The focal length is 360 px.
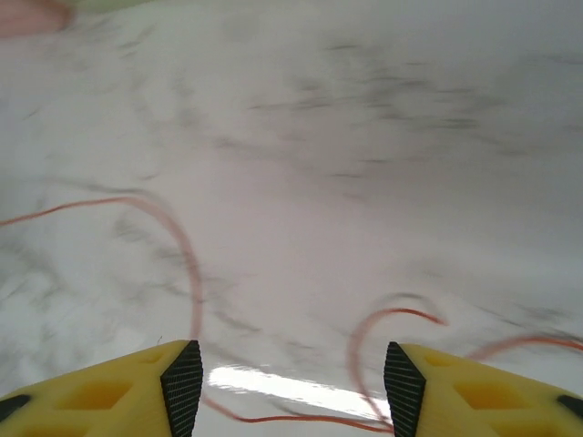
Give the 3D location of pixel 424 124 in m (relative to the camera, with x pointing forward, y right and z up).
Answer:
(0.174, 0.065, 0.047)

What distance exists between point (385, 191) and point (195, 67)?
14.1 cm

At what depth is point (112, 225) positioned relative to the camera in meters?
0.248

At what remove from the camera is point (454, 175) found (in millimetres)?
169

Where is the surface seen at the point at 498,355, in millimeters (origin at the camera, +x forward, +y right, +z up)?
(162, 94, -61)

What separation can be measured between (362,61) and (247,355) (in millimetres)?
175

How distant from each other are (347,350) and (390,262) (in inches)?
2.03

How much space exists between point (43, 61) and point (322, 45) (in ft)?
0.737

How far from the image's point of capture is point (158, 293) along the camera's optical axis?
0.234 m

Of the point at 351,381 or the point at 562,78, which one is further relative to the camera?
the point at 351,381

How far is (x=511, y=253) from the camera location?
0.527 feet

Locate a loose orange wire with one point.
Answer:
(190,273)

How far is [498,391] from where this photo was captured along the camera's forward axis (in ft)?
0.224

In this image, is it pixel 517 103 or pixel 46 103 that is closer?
pixel 517 103

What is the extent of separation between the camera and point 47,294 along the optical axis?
0.273m

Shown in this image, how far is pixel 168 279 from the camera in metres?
0.231

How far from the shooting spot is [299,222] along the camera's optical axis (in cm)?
19.8
